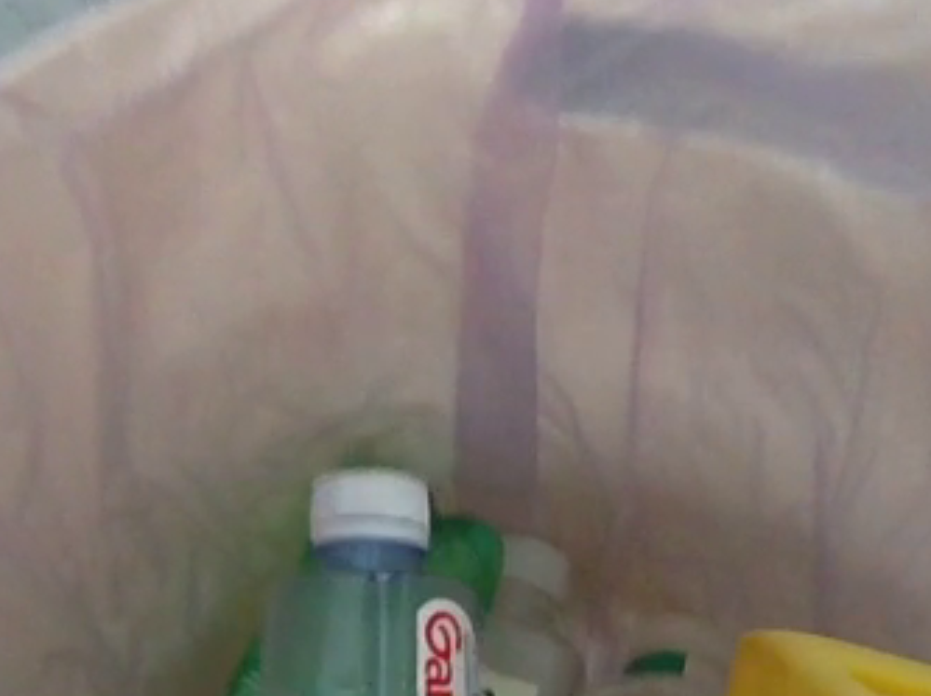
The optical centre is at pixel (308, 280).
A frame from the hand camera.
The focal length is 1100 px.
Using the camera's axis convention (x right, y down, z forward), give the vector in inches that goes from the gripper's fingertips to the green bottle. -> (1.8, 1.8, 9.7)
